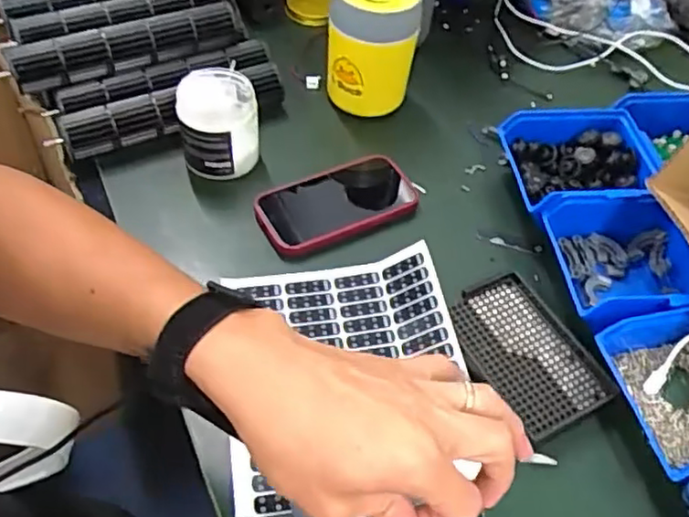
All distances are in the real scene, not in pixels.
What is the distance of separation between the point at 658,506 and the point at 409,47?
460 millimetres

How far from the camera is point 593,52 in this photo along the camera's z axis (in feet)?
2.754

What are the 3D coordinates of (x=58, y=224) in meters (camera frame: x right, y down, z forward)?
(-0.167, -0.020, 0.381)

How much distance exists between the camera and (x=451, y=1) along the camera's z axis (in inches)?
35.73

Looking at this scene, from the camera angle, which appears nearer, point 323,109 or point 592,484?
point 592,484

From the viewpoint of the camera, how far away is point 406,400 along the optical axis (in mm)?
318

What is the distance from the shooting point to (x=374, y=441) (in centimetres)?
29.7

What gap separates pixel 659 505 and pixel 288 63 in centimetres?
58.8

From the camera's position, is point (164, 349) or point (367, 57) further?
point (367, 57)

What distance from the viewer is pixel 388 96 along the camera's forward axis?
699 millimetres

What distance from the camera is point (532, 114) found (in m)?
0.663

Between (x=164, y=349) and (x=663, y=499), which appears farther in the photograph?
(x=663, y=499)

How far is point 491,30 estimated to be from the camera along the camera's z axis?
0.870 metres

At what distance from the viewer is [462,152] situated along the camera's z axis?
71.9cm

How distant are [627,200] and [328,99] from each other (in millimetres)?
340

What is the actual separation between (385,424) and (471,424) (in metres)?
0.056

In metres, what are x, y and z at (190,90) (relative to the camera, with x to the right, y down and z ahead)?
(-0.149, -0.162, 0.629)

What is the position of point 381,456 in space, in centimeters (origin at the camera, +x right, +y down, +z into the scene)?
(1.7, 9.0, 29.5)

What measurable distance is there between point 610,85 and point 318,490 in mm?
711

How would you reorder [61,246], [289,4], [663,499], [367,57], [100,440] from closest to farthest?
[61,246]
[663,499]
[367,57]
[289,4]
[100,440]

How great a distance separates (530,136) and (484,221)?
106mm

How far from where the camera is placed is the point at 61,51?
64.7cm

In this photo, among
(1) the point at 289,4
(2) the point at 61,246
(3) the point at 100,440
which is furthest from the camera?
(3) the point at 100,440
